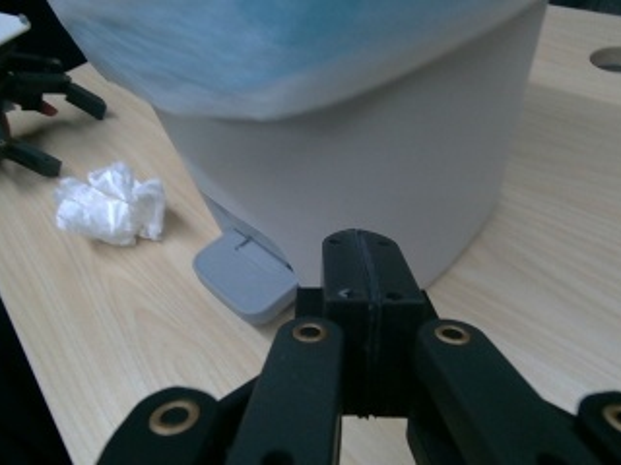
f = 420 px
Do you know how wide the tissue near (x=109, y=208) is in inches?
=> about 2.2 inches
What's the range from the camera to the tissue near (x=109, y=208) in inches?
=> about 11.8 inches
